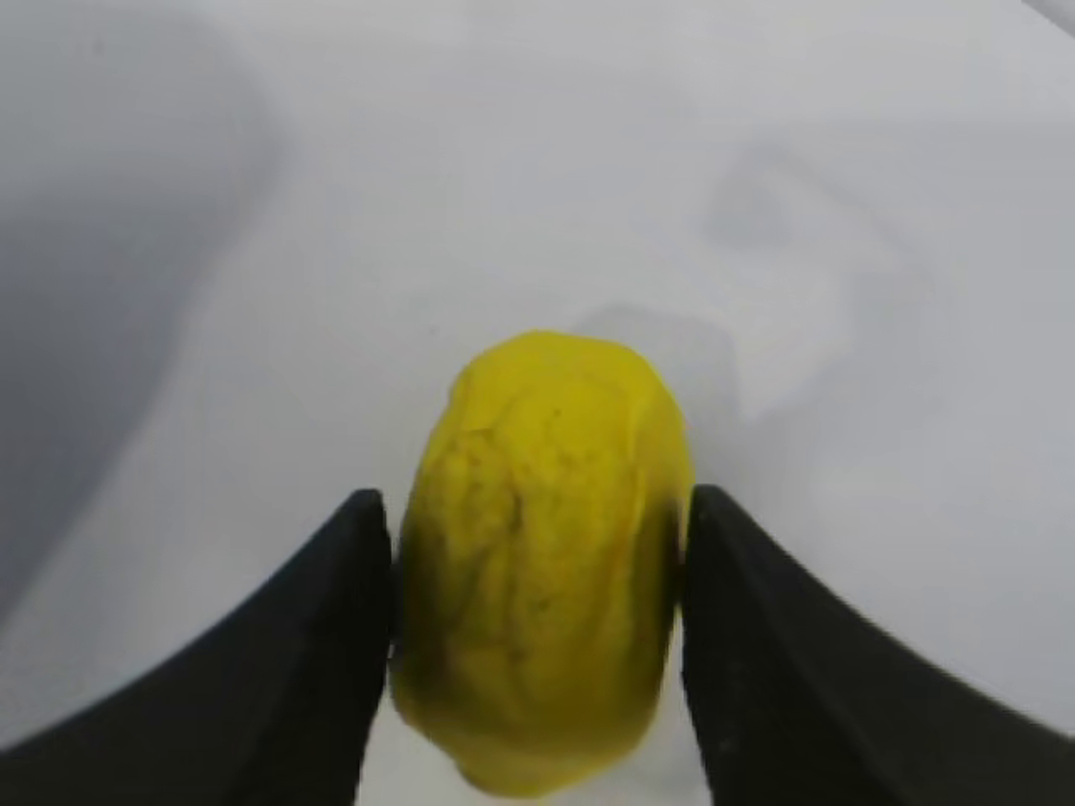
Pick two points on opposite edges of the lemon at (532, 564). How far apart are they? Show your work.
Real span ≈ 3.9 cm
Edges: (401, 546), (675, 585)
Apparent span = sqrt((675 - 401)^2 + (585 - 546)^2) = 277 px
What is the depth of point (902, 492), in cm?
16.7
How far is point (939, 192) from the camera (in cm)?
19.8
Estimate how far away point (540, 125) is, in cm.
20.1
